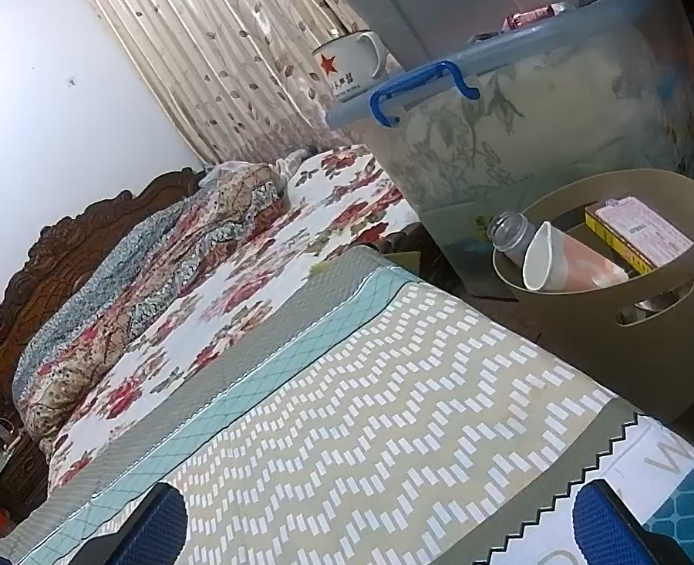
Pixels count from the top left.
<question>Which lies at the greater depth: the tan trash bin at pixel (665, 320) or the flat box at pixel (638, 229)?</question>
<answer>flat box</answer>
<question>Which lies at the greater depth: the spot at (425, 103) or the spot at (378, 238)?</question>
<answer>spot at (378, 238)</answer>
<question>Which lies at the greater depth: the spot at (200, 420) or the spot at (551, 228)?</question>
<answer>spot at (200, 420)</answer>
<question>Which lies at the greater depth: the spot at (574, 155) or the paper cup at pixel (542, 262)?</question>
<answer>spot at (574, 155)</answer>
